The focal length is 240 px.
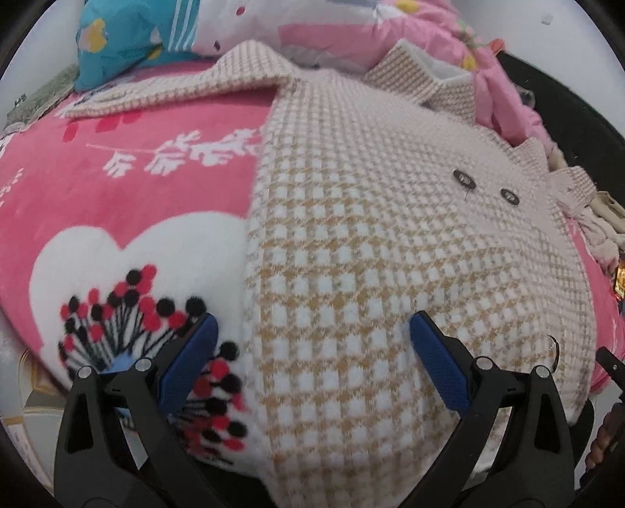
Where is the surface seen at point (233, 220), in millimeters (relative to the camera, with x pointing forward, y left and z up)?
(137, 48, 17)

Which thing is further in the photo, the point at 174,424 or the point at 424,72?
the point at 424,72

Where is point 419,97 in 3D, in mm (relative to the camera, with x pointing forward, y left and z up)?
(352, -197, 284)

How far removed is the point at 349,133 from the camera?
19.4 cm

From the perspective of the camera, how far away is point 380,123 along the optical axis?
226mm

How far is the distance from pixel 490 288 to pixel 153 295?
19.3cm

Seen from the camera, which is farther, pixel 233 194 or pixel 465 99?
pixel 465 99

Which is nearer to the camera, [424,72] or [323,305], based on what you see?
[323,305]

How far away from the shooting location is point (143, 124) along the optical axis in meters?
0.19

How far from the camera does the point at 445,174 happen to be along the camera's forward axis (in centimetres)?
19.5

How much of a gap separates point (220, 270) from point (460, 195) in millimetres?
196

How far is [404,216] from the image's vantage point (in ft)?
0.48

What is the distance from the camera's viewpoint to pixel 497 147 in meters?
0.34

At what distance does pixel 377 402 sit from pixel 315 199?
11.1cm

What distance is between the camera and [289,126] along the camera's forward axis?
0.18m

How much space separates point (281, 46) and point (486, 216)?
0.46 metres

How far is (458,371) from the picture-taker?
6.4 cm
